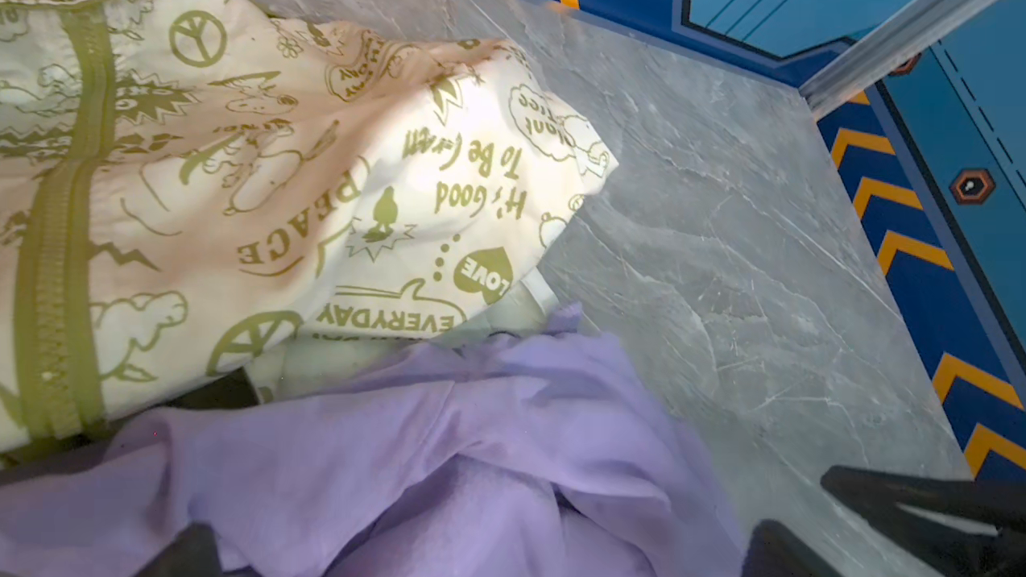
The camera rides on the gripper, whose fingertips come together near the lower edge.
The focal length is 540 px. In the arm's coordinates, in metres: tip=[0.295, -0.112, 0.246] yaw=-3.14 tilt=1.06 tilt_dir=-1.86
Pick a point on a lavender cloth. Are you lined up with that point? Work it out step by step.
Lavender cloth: pixel (380, 490)
Going straight down, the gripper lands at: (328, 570)
Error right in the picture ≈ 0.012 m
Error up in the picture ≈ 0.023 m
Picture right, in the arm's axes = (cos(yaw), sin(yaw)) = (cos(-3.14), sin(-3.14)) = (-1.000, -0.002)
Picture up, in the arm's axes = (-sin(yaw), cos(yaw)) = (0.002, -1.000)
Move = error right × picture right + error up × picture up = 0.012 × (-1.000, -0.002) + 0.023 × (0.002, -1.000) = (-0.012, -0.023) m
Target = tip + move = (0.295, -0.112) + (-0.012, -0.023) = (0.283, -0.135) m
Distance to move = √((-0.012)² + (-0.023)²) = 0.026 m
Lined up (within 0.02 m)? 0.026 ≥ 0.02, so no
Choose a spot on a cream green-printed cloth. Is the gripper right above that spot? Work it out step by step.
Cream green-printed cloth: pixel (64, 188)
Going straight down, the gripper lands at: (328, 570)
Error right in the picture ≈ -0.107 m
Error up in the picture ≈ 0.106 m
Picture right, in the arm's axes = (cos(yaw), sin(yaw)) = (cos(-3.14), sin(-3.14)) = (-1.000, -0.002)
Picture up, in the arm's axes = (-sin(yaw), cos(yaw)) = (0.002, -1.000)
Move = error right × picture right + error up × picture up = -0.107 × (-1.000, -0.002) + 0.106 × (0.002, -1.000) = (0.107, -0.106) m
Target = tip + move = (0.295, -0.112) + (0.107, -0.106) = (0.402, -0.218) m
Distance to move = √(0.107² + (-0.106)²) = 0.151 m
Lined up (within 0.02 m)? 0.151 ≥ 0.02, so no
